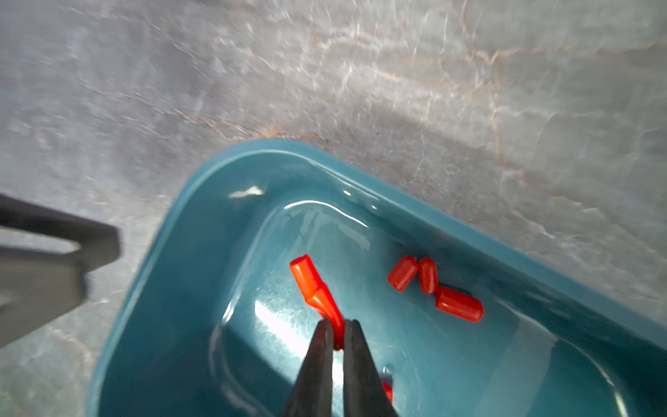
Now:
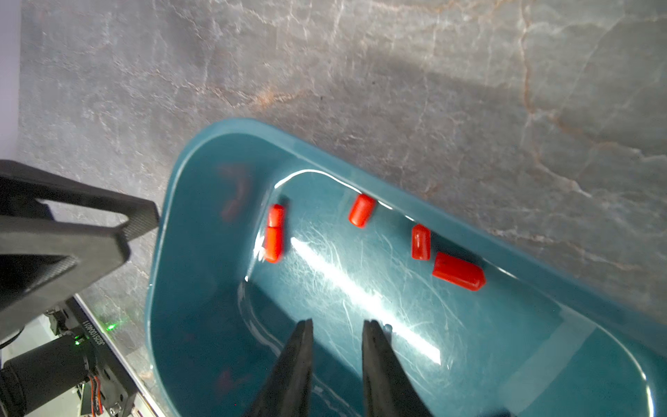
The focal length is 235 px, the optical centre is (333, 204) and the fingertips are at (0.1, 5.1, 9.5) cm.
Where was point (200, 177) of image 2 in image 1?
[207, 198]
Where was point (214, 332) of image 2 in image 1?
[177, 397]
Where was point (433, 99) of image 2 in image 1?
[428, 152]
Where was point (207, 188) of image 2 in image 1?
[210, 211]
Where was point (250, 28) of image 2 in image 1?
[258, 72]
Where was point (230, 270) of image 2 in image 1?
[205, 313]
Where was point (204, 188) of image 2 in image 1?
[207, 211]
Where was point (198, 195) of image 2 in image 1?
[199, 218]
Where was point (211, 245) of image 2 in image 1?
[196, 281]
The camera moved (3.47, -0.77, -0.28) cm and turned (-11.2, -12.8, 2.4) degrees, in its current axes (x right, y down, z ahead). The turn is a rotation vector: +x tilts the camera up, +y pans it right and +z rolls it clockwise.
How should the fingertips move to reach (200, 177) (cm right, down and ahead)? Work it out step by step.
Same point in image 1: (207, 198)
Lens distortion: small
With the camera's turn undone = (207, 198) rotated by (11.2, 12.8, -2.4) degrees = (265, 158)
Disparity in x = 265 - 200 = 65 px
Pixels from centre = 265 - 333 = -68 px
Depth = (focal length * move right - pixels from centre * move ahead) / disparity = (235 * 3.47 - (-68) * (-0.28)) / 65 = (815.45 - 19.04) / 65 = 796.41 / 65 = 12.3 cm
Right of the camera = (x - centre x) * depth / focal length = (200 - 333) * 12.3 / 235 = -7.0 cm
Down from the camera = (y - centre y) * depth / focal length = (177 - 204) * 12.3 / 235 = -1.4 cm
From the fingertips = (right, down, depth) - fingertips = (-7.0, -1.4, 12.3) - (0.1, 5.1, 9.5) = (-7.1, -6.5, 2.8) cm
Would closing now pinch that exact spot? no
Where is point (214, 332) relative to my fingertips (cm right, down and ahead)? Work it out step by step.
Same point in image 1: (177, 397)
Lens distortion: small
With the camera's turn undone = (177, 397) rotated by (11.2, 12.8, -2.4) degrees = (262, 320)
Disparity in x = 262 - 214 = 48 px
Pixels from centre = 262 - 333 = -71 px
Depth = (focal length * move right - pixels from centre * move ahead) / disparity = (235 * 3.47 - (-71) * (-0.28)) / 48 = (815.45 - 19.88) / 48 = 795.57 / 48 = 16.6 cm
Right of the camera ~ -8.5 cm
Down from the camera ~ 8.5 cm
From the fingertips = (right, down, depth) - fingertips = (-8.5, 8.5, 16.6) - (0.1, 5.1, 9.5) = (-8.6, 3.4, 7.1) cm
Would closing now pinch that exact spot? no
